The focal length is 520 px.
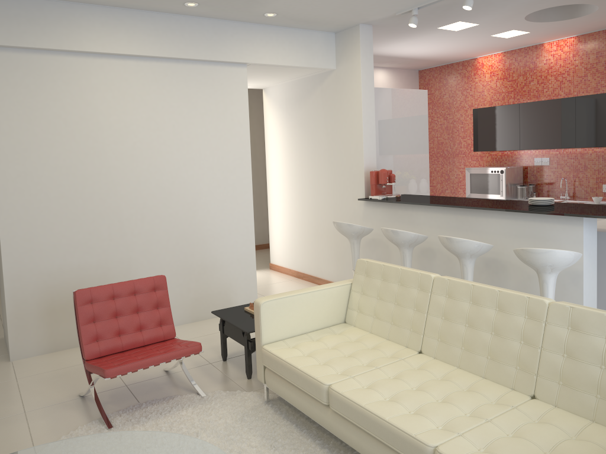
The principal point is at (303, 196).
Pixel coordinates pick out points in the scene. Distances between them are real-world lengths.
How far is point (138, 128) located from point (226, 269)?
1775 mm

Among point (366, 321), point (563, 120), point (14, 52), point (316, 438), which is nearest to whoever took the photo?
point (316, 438)

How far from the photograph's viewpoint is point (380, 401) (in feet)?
8.92

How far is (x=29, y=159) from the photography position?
4677 millimetres

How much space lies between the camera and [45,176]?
15.6 feet

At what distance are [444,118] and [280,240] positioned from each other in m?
3.62

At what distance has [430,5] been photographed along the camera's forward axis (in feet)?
17.2

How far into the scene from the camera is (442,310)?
3.24 m

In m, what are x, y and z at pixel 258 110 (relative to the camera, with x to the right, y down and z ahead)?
(-0.82, -1.59, 9.77)

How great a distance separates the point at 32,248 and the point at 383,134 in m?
4.00

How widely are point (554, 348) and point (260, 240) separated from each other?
7568 mm

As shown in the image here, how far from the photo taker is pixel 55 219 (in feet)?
15.8

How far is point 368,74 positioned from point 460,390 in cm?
405

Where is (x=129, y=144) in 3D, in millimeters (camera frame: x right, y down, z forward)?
(-1705, -507, 5142)

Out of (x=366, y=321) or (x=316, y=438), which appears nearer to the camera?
(x=316, y=438)

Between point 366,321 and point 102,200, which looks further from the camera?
point 102,200

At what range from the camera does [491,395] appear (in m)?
2.72

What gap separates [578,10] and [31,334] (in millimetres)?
6703

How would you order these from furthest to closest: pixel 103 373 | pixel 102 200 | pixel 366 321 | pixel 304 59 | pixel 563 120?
1. pixel 563 120
2. pixel 304 59
3. pixel 102 200
4. pixel 366 321
5. pixel 103 373

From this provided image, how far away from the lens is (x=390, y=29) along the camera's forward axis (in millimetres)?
6255

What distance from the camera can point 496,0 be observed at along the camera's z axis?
5.22 m

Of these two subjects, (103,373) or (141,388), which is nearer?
(103,373)

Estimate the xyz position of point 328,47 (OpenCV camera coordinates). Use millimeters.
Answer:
(309, -1783, 6284)
